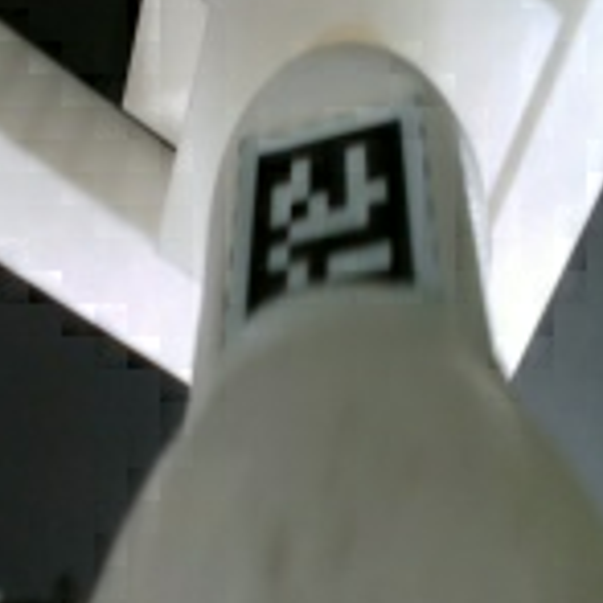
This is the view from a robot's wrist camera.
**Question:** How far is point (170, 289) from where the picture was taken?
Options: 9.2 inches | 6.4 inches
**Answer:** 6.4 inches

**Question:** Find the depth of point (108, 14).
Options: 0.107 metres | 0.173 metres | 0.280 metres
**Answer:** 0.173 metres

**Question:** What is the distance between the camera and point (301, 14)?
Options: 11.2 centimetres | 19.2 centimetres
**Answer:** 11.2 centimetres

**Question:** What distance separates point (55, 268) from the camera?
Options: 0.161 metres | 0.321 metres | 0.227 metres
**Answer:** 0.161 metres

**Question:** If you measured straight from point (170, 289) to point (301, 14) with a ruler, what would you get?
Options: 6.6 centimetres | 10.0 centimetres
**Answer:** 6.6 centimetres

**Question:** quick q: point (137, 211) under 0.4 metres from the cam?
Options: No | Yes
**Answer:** Yes

